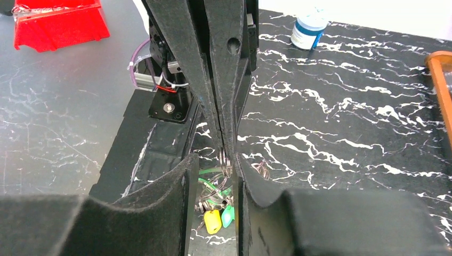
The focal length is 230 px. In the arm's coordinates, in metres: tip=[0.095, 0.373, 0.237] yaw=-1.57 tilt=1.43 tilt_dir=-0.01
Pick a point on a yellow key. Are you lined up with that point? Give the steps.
Yellow key: at (212, 218)
Where the gripper would land, going straight down: (211, 217)
Error right in the image ~ 0.001 m
Error up in the image ~ -0.001 m
Image right, in the arm's axes = (cos(yaw), sin(yaw)) = (cos(-1.57), sin(-1.57)) = (0.001, -1.000)
Image up, in the arm's axes = (-sin(yaw), cos(yaw)) = (1.000, 0.001)
Move = error right * image right + error up * image up = 0.001 * (0.001, -1.000) + (-0.001) * (1.000, 0.001) = (-0.001, -0.001) m
New position = tip + move = (0.095, 0.373) + (-0.001, -0.001) = (0.094, 0.372) m
Distance to move = sqrt((-0.001)**2 + (-0.001)**2) = 0.001 m
Lined up (within 0.02 m)? 0.001 < 0.02, so yes
